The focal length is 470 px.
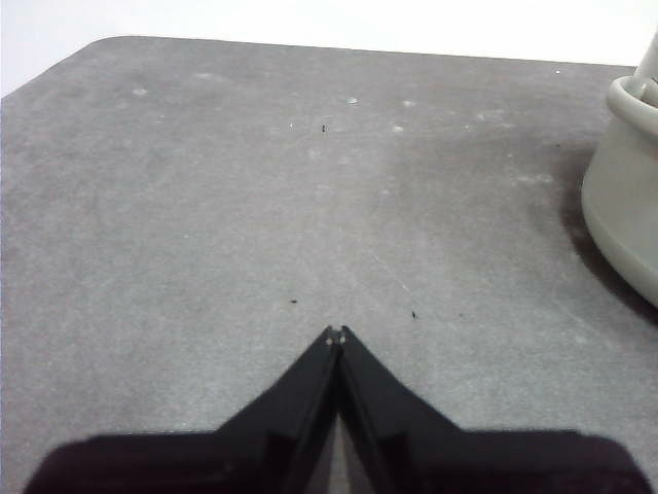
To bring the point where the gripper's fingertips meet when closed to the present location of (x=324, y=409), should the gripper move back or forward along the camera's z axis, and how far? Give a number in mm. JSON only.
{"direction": "back", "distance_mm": 31}

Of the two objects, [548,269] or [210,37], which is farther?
[210,37]

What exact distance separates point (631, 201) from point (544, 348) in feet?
0.320

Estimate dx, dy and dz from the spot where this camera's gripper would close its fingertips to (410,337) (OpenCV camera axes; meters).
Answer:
(0.042, 0.024, 0.132)

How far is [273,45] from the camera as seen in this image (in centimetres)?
67.6

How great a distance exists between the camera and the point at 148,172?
0.385 m

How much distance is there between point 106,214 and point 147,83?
0.261 metres

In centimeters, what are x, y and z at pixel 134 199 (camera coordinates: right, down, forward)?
(-15.3, -3.7, 35.4)

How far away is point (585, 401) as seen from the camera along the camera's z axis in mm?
237

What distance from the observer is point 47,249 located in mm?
305

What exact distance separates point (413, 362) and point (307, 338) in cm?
5.9

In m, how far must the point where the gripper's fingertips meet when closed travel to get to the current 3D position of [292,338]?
0.132

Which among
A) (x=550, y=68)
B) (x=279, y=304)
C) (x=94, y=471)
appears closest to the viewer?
(x=94, y=471)

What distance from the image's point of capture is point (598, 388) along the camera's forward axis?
0.798 feet

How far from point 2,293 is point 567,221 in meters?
0.386

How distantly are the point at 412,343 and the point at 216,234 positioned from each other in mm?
156

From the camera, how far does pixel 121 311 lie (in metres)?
0.269

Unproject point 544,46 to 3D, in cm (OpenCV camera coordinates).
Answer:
(30.4, -29.4, 68.7)

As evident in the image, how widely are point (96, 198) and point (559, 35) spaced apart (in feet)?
2.150

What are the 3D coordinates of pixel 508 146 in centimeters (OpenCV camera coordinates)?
(16.8, -9.9, 45.9)

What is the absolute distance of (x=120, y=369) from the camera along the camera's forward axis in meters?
0.238

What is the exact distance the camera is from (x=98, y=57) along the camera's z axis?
601 mm

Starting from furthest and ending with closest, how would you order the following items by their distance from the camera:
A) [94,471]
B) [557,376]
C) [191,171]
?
[191,171] > [557,376] > [94,471]

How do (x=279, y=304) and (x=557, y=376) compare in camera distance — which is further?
(x=279, y=304)

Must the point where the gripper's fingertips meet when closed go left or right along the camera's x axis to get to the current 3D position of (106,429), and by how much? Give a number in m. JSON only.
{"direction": "left", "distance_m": 0.105}

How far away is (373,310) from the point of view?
0.279m

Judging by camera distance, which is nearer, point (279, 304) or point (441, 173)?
point (279, 304)
